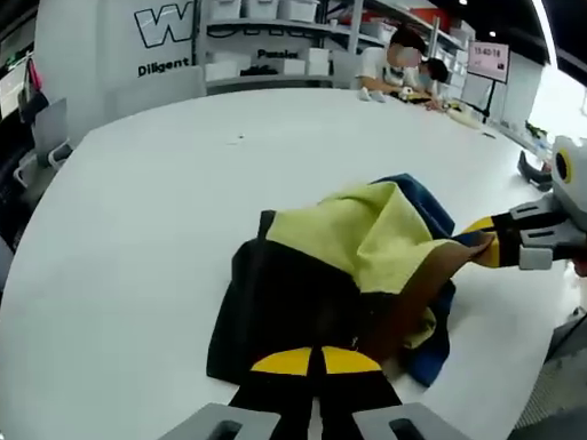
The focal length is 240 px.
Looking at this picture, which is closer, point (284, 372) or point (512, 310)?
point (284, 372)

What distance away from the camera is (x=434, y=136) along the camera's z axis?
2.074 ft

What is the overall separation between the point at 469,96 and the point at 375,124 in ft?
13.387

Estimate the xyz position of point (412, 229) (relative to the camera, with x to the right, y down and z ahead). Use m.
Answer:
(0.075, 0.005, 0.140)

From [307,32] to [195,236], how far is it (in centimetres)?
312.8

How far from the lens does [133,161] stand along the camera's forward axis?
1.287 feet

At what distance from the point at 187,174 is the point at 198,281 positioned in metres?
0.209

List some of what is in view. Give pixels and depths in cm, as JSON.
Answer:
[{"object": "crumpled garment", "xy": [361, 236], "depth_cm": 13.7}, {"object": "white table", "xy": [143, 196], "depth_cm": 30.2}]

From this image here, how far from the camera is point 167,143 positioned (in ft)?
1.495

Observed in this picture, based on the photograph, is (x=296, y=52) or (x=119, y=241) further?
(x=296, y=52)

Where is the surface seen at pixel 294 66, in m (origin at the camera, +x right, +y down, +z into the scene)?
(-0.013, -1.553, 2.100)

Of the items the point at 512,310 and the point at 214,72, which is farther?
the point at 214,72

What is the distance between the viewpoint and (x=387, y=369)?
14.3 cm

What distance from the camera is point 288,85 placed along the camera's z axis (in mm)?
2489

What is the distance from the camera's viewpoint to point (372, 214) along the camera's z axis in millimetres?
144

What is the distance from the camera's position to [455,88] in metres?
3.239

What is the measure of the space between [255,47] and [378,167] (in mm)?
2660

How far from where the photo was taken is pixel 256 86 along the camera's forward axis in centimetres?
232.2
